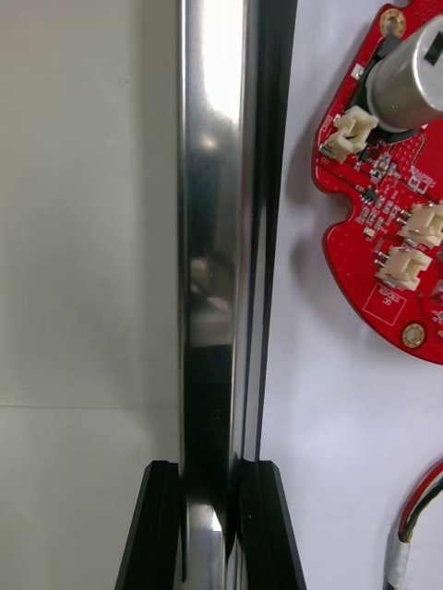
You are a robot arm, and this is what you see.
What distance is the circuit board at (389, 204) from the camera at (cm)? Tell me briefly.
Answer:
In camera coordinates, the circuit board at (389, 204) has a depth of 8.5 cm.
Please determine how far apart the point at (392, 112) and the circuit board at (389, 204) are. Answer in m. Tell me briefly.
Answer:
The point at (392, 112) and the circuit board at (389, 204) sit about 0.020 m from each other.
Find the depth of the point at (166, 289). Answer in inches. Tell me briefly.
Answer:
The camera sees the point at (166, 289) at a depth of 4.0 in.
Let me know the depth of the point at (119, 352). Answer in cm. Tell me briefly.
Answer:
In camera coordinates, the point at (119, 352) has a depth of 10.6 cm.
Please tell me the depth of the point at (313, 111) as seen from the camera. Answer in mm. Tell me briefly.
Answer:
The range from the camera to the point at (313, 111) is 87 mm.
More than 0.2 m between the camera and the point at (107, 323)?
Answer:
No
